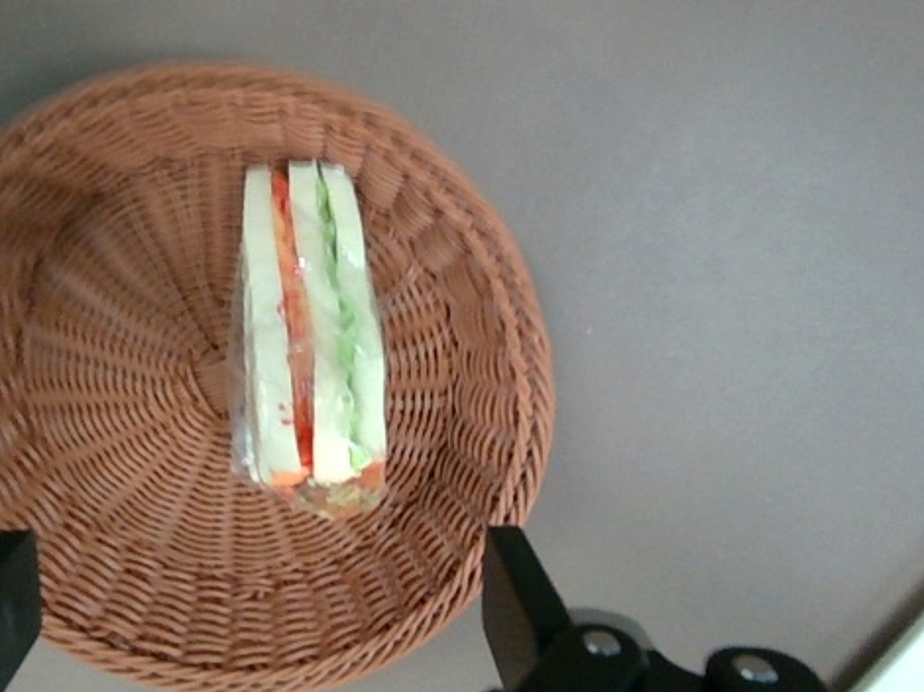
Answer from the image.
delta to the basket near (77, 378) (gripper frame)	Left by 13 cm; down by 3 cm; forward by 21 cm
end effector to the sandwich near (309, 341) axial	12 cm
